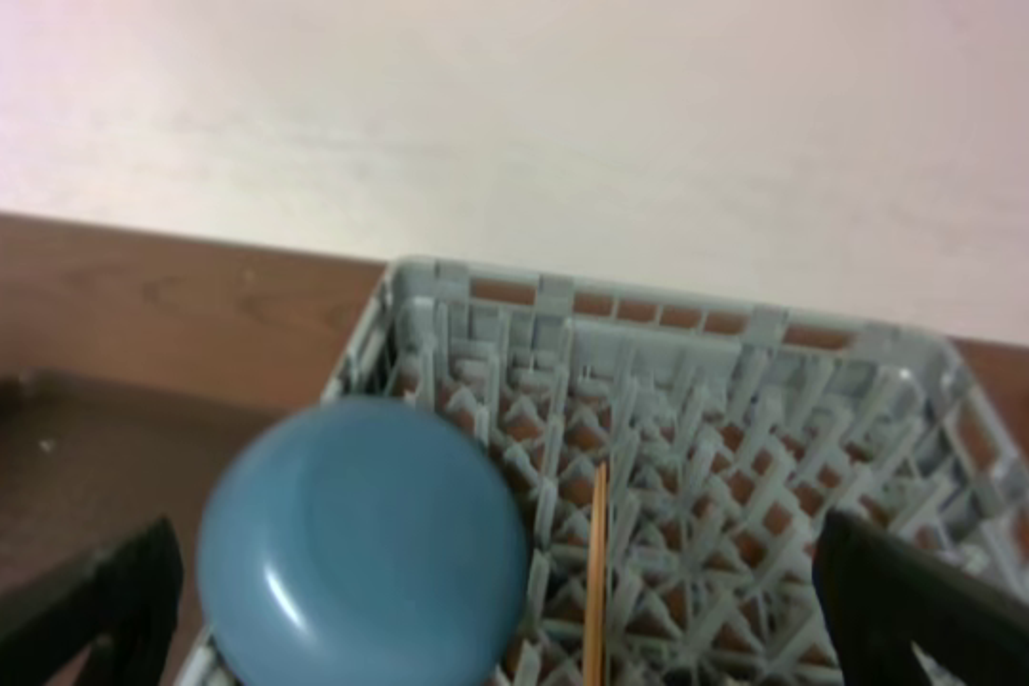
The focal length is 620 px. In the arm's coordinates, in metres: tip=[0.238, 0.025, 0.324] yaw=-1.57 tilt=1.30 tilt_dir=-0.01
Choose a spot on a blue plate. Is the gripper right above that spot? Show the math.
Blue plate: pixel (364, 545)
Going straight down, the gripper lands: below the image
Error right in the image ≈ -0.065 m
Error up in the image ≈ 0.126 m
Image right, in the arm's axes = (cos(yaw), sin(yaw)) = (cos(-1.57), sin(-1.57)) = (0.001, -1.000)
Image up, in the arm's axes = (-sin(yaw), cos(yaw)) = (1.000, 0.001)
Move = error right × image right + error up × image up = -0.065 × (0.001, -1.000) + 0.126 × (1.000, 0.001) = (0.126, 0.065) m
New position = tip + move = (0.238, 0.025) + (0.126, 0.065) = (0.364, 0.090) m
Distance to move = √(0.126² + 0.065²) = 0.142 m
Lined up (within 0.02 m)? 0.142 ≥ 0.02, so no
